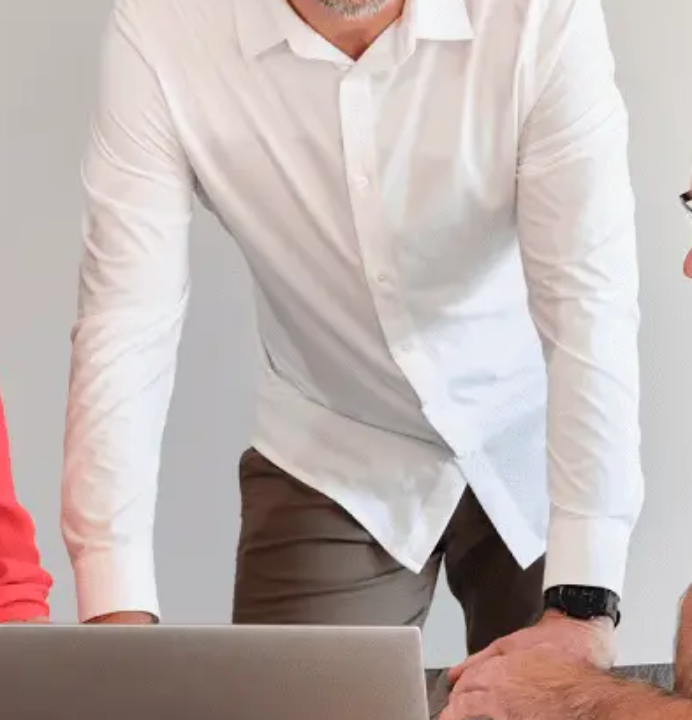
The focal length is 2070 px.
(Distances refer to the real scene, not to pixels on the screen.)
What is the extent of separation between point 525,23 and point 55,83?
97 cm

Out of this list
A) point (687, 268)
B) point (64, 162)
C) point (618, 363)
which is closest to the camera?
point (687, 268)

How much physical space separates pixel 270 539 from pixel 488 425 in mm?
332

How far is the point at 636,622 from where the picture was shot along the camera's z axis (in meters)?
3.28

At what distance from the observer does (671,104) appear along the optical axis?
10.1 ft

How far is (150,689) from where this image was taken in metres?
1.55

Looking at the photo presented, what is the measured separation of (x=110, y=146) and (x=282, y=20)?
0.88 ft

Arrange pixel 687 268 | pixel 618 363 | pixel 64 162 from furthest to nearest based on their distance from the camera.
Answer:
pixel 64 162, pixel 618 363, pixel 687 268

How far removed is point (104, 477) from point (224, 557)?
96 centimetres

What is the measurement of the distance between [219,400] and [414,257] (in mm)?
730

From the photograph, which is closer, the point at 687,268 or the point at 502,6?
the point at 687,268

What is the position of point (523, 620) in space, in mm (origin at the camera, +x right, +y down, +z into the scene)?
(244, 357, 2837)

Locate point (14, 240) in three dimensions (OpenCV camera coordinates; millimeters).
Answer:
(-525, -190, 3269)

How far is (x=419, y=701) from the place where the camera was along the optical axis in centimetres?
151

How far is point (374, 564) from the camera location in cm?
276

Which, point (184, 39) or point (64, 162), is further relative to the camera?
point (64, 162)

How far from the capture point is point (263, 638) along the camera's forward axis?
4.98 ft

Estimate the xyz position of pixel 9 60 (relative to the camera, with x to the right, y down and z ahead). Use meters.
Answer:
(-0.52, -0.47, 3.21)

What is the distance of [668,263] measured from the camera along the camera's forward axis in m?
3.12

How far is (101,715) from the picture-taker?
1.57 meters

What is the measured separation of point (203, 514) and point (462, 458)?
73cm

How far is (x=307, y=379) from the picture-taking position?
2812 millimetres
